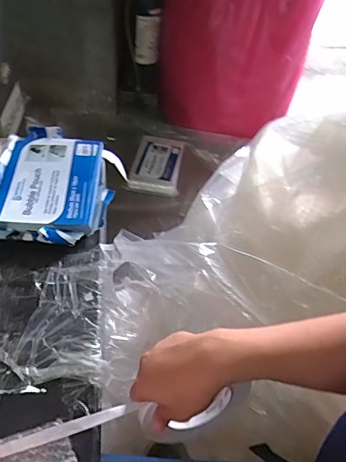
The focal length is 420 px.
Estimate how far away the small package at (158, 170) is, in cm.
182.6
